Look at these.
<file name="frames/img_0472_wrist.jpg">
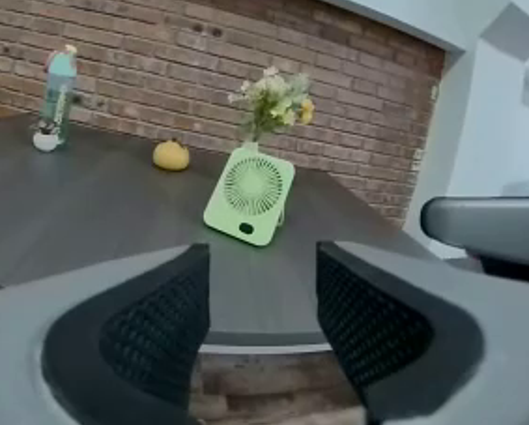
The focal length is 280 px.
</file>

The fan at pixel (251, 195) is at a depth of 54.1 cm.
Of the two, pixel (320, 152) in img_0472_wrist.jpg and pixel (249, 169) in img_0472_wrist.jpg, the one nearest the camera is pixel (249, 169) in img_0472_wrist.jpg.
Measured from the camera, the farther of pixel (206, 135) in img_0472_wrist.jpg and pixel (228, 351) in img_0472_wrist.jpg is pixel (206, 135) in img_0472_wrist.jpg.
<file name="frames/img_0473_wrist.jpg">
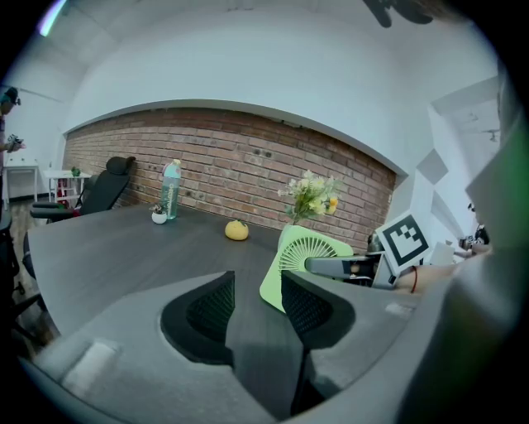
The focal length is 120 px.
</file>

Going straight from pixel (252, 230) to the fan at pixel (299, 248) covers 46.8 cm.
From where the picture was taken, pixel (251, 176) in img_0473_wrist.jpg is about 75.7 cm away.
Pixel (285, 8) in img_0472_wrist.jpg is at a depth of 86.8 cm.
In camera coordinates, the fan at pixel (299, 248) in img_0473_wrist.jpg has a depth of 23.5 cm.
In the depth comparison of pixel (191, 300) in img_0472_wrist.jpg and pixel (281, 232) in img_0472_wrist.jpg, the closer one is pixel (191, 300) in img_0472_wrist.jpg.
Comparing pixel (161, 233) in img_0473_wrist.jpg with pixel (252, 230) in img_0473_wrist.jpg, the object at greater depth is pixel (252, 230) in img_0473_wrist.jpg.
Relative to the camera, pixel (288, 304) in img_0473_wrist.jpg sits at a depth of 9.8 cm.
